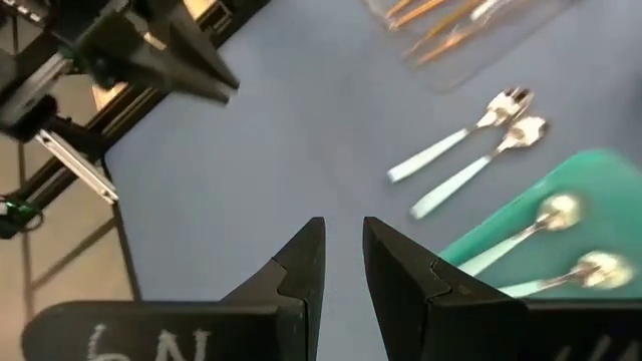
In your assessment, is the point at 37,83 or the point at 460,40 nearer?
the point at 37,83

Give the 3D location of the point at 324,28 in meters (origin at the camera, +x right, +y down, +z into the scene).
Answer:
(0.008, -0.212, 0.462)

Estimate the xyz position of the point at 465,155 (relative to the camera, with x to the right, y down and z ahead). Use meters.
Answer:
(0.151, -0.023, 0.333)

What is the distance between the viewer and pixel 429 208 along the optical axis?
1.069 feet

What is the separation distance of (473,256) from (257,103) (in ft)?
1.12

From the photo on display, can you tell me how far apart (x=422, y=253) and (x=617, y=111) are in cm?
33.3

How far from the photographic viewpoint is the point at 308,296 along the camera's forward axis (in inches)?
2.36

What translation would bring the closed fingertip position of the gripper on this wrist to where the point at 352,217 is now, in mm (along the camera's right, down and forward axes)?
(27, 25, 255)

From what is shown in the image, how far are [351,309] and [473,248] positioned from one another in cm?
13.5

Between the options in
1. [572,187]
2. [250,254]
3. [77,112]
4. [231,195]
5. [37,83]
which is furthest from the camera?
[77,112]

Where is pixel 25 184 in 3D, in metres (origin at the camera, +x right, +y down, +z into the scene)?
(-0.560, 0.012, 0.617)

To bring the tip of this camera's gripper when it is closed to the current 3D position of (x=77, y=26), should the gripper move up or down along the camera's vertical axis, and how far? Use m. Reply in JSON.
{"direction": "up", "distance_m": 0.093}

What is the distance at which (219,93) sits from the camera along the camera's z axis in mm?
202

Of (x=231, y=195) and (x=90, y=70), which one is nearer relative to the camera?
(x=90, y=70)

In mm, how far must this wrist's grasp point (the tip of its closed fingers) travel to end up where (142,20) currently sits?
195

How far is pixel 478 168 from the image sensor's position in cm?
31.9

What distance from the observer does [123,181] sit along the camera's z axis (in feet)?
1.79

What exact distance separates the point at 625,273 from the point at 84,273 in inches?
26.78

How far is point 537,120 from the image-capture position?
0.31 meters

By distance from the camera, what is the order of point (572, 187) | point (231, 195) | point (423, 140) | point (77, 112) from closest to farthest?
point (572, 187), point (423, 140), point (231, 195), point (77, 112)

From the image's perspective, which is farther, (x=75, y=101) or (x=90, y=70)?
(x=75, y=101)

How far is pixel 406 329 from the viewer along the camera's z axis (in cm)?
7.1

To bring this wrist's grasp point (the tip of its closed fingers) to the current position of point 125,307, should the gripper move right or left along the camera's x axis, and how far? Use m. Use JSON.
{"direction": "left", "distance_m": 0.031}

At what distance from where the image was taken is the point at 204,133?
1.641ft

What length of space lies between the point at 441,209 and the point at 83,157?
564mm

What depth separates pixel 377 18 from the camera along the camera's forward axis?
16.84 inches

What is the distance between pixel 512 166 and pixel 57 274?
69.9 centimetres
